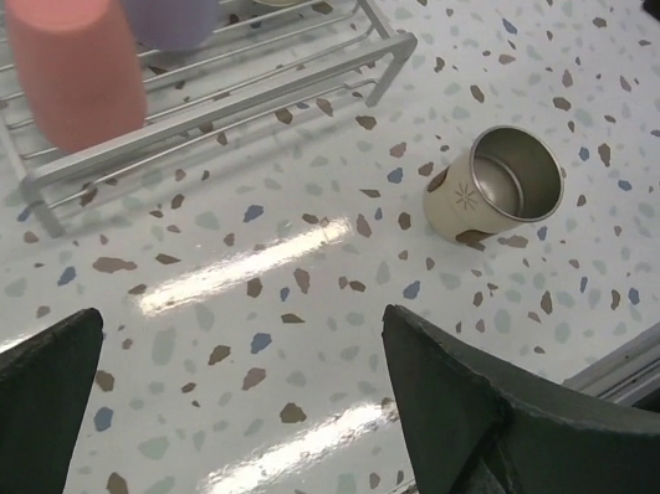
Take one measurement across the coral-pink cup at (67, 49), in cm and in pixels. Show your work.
True size ~ 6.5 cm
Edge pixels: (16, 67), (129, 29)
Size in the image = sqrt((129 - 16)**2 + (67 - 29)**2) = 119 px
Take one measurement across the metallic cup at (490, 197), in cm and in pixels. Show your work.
True size ~ 10.3 cm
Edge pixels: (446, 238), (546, 147)
Size in the image = sqrt((546 - 446)**2 + (238 - 147)**2) = 135 px
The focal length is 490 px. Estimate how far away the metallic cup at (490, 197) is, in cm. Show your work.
Depth = focal length * true size / size in the image = 490 * 10.3 / 135 = 37.4 cm
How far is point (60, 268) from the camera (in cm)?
35.1
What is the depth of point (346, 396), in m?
0.365
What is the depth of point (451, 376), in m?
0.096
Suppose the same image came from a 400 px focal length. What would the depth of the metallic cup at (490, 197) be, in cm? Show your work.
Depth = focal length * true size / size in the image = 400 * 10.3 / 135 = 30.5 cm
